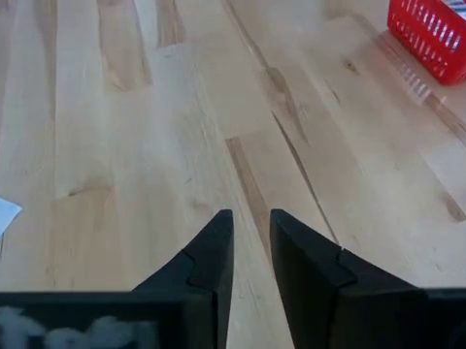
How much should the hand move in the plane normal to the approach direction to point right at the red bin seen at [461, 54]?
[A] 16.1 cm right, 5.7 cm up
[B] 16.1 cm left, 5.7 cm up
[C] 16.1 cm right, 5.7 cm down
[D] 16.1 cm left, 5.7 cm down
A

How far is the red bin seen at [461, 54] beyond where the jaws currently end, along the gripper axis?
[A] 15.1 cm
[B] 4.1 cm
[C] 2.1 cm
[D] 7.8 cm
A

